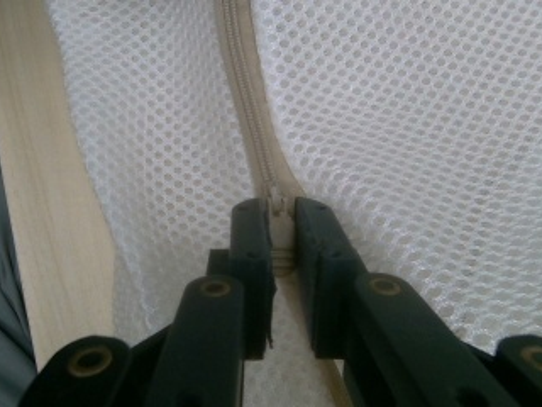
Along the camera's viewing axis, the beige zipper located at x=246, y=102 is 11.7 cm out.
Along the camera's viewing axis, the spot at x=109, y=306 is 13.4 cm out.
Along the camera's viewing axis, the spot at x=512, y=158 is 13.5 cm out.
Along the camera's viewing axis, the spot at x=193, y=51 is 14.1 cm out.
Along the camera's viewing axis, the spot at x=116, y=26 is 14.3 cm out.
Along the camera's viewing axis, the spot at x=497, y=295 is 12.3 cm out.
